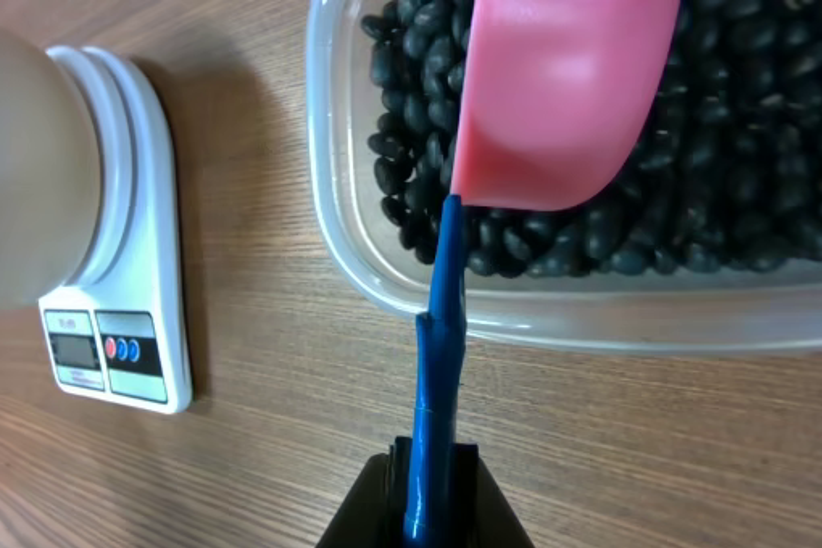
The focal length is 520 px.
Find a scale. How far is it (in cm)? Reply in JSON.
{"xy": [115, 311], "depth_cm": 31.4}
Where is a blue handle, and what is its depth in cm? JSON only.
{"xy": [444, 321], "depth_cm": 8.6}
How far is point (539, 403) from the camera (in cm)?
19.6
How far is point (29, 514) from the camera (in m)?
0.464
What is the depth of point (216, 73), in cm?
28.3
